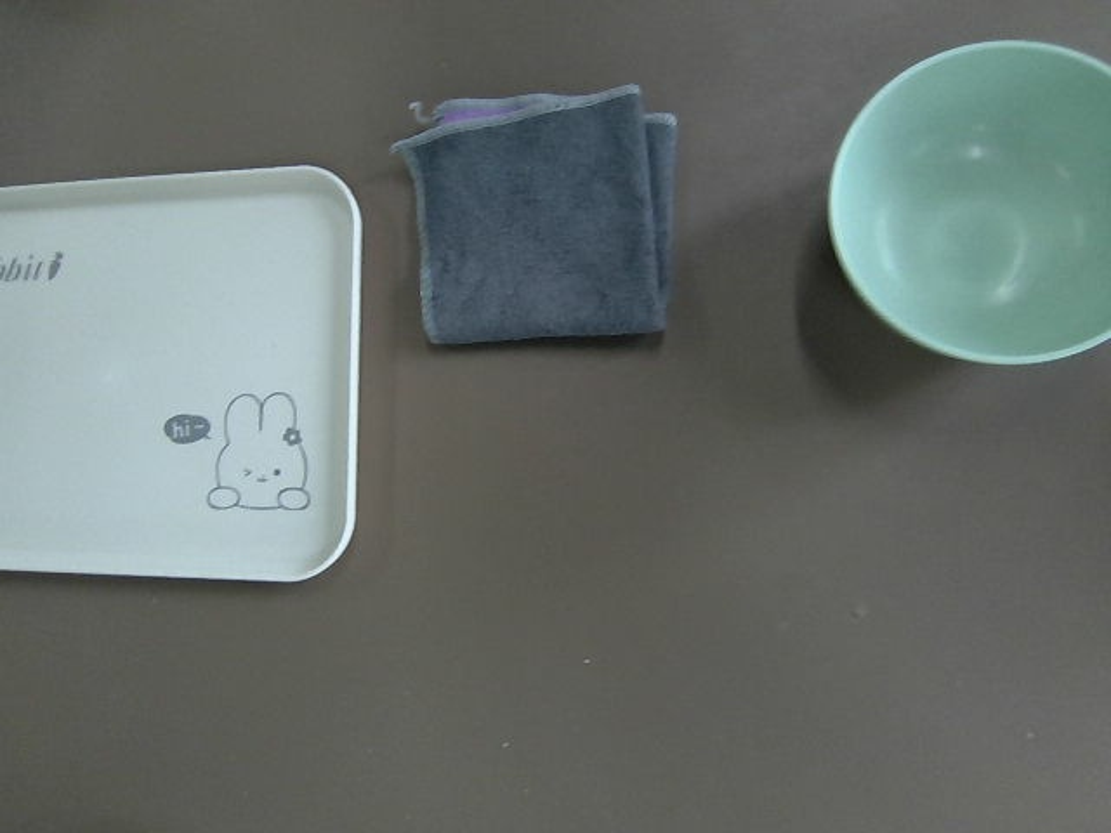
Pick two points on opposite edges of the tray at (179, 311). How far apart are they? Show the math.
Physical size ≈ 22.4 cm
Opposite edges: (180, 176), (180, 575)
Size in the image = 575 − 176 = 399 px
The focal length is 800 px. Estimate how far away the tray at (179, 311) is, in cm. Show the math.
Distance from the camera = focal length × physical size ÷ size in the image = 800 × 22.4 ÷ 399 = 44.9 cm
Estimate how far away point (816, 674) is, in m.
0.373
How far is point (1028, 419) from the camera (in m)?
0.364
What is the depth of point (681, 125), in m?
0.407
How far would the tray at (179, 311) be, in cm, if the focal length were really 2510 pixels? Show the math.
Distance from the camera = focal length × physical size ÷ size in the image = 2510 × 22.4 ÷ 399 = 140.9 cm
